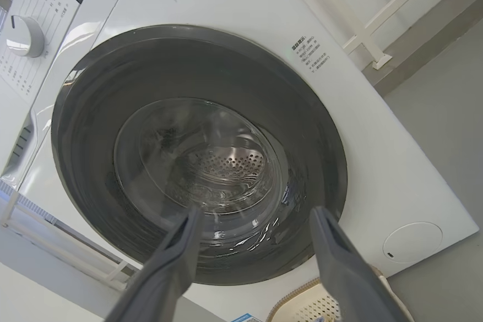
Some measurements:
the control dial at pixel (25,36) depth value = 14 inches
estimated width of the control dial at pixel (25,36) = 2 inches
